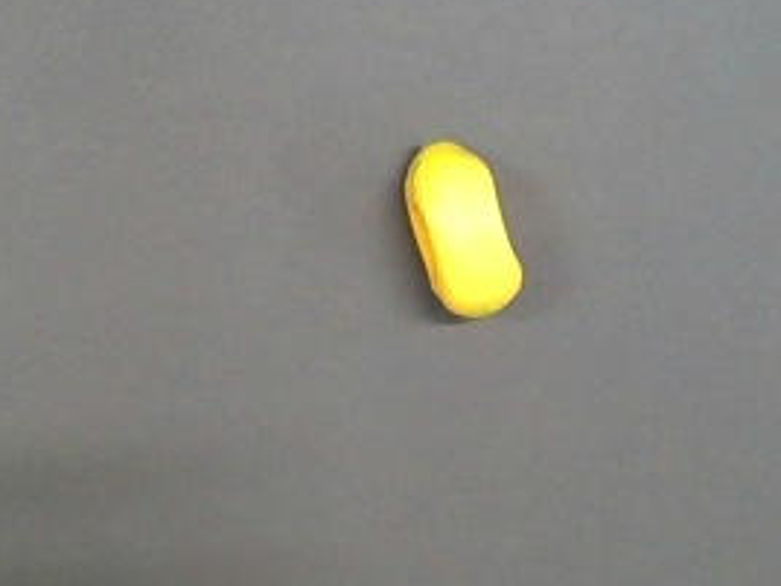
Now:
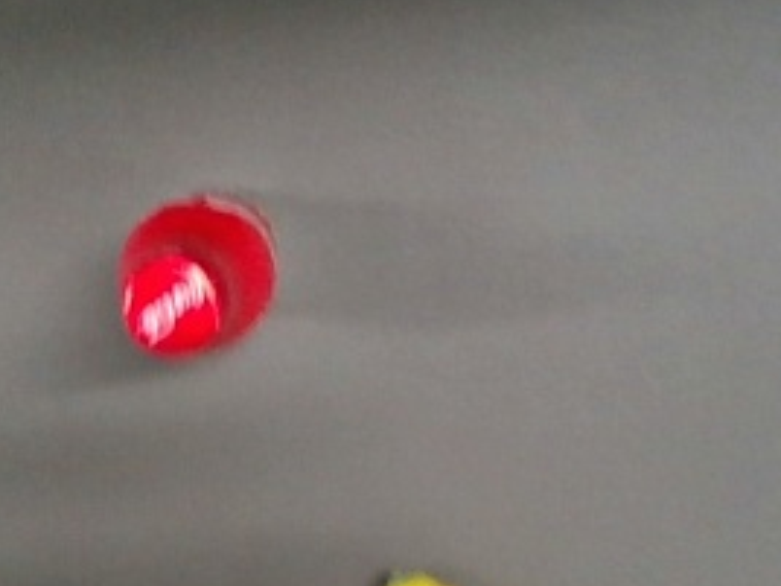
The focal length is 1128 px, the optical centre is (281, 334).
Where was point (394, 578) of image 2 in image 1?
[426, 146]
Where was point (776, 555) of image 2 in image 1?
[760, 159]
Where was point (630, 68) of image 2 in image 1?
out of view
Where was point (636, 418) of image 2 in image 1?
[650, 20]
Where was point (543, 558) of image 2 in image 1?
[557, 143]
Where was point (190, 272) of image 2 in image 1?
out of view
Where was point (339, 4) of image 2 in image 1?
out of view
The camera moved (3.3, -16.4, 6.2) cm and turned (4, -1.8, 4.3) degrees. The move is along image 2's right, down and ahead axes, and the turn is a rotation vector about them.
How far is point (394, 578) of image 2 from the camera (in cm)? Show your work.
Match in image 1: (426, 146)
Lens distortion: small
Without the rotation = (426, 146) rotated by (-4, 1.8, -4.3) degrees = (449, 214)
Shift in y = 214 − 578 = -364 px
Pixels from centre = 214 − 334 = -120 px
Depth = (focal length × move down − pixels from centre × move ahead) / shift = (1128 × (-16.4) − (-120) × 6.2) / (-364) = (-18499.2 − (-744)) / (-364) = -17755.2 / (-364) = 48.8 cm
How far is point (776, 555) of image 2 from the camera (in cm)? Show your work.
Match in image 1: (760, 159)
Lens distortion: small
Without the rotation = (760, 159) rotated by (-4, 1.8, -4.3) degrees = (786, 200)
Shift in y = 200 − 555 = -355 px
Pixels from centre = 200 − 334 = -134 px
Depth = (focal length × move down − pixels from centre × move ahead) / shift = (1128 × (-16.4) − (-134) × 6.2) / (-355) = (-18499.2 − (-830.8)) / (-355) = -17668.4 / (-355) = 49.8 cm
